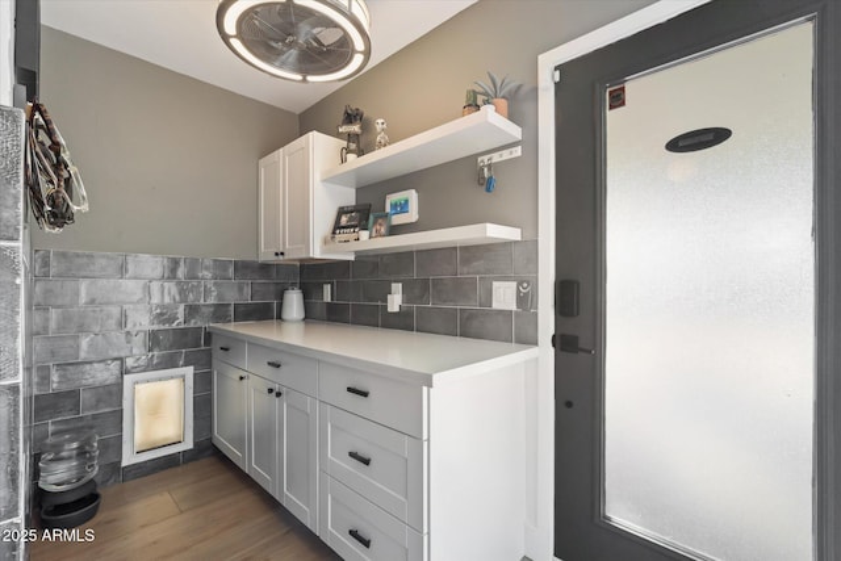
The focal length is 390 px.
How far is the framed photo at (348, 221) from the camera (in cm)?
242.0
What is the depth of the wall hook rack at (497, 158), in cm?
186.2
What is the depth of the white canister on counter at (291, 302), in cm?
294.8
